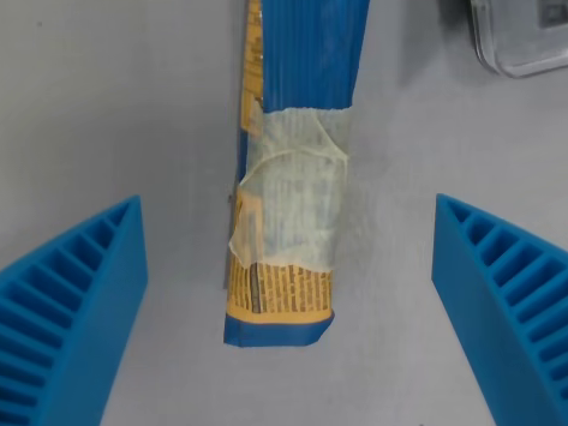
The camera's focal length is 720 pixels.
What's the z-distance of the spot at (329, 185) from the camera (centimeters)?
Approx. 22.3 cm.

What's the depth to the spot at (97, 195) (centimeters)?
Approx. 26.1 cm.

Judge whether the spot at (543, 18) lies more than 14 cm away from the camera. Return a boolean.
True

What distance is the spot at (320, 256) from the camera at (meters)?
Approx. 0.234 m.

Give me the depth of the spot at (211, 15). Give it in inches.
Approx. 9.3 in.

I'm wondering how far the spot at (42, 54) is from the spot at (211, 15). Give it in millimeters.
Approx. 57 mm.

